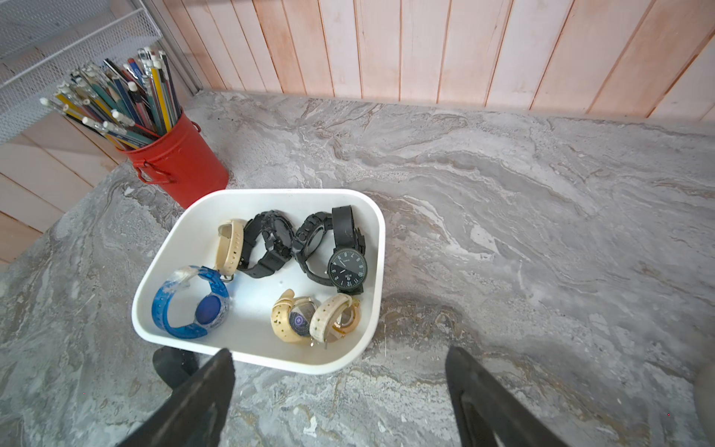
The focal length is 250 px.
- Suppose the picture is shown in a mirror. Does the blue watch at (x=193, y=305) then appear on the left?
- no
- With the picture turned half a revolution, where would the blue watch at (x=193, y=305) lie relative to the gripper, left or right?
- right
